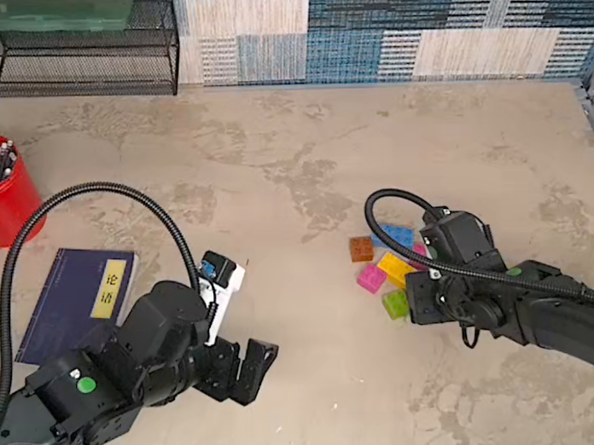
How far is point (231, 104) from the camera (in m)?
1.22
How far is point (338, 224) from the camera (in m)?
1.05
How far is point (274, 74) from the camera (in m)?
1.25
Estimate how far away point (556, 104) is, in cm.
121.9
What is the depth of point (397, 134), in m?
1.17
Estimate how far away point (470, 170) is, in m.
1.13
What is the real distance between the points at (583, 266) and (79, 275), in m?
0.77
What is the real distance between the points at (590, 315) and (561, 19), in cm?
75.7
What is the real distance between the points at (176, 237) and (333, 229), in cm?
41.6
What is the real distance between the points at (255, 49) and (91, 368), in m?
0.75
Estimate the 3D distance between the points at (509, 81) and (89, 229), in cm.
84.1
